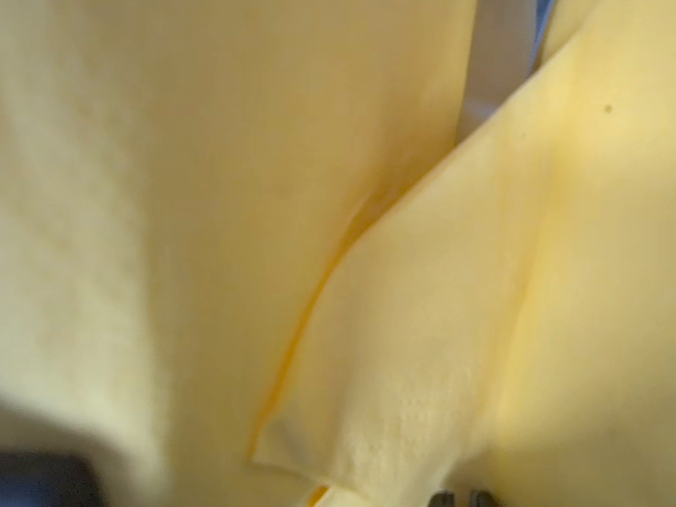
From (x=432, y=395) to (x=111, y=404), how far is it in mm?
47

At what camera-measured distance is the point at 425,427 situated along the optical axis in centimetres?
8.1

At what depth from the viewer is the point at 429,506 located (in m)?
0.086

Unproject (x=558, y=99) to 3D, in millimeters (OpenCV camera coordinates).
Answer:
(35, -23, 64)

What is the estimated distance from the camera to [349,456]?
0.283 feet

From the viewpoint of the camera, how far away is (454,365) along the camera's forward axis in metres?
0.077

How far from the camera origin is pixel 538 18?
67 mm

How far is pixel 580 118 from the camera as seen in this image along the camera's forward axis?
64 mm

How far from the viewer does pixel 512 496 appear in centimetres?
7.6

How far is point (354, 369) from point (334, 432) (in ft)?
0.041

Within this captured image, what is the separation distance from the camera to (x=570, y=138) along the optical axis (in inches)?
2.55

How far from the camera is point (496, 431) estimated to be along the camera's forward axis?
3.06 inches

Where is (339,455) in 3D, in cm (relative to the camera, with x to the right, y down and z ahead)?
(0.1, 3.6, 8.6)

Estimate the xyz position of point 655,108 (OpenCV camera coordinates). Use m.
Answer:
(0.047, -0.020, 0.057)
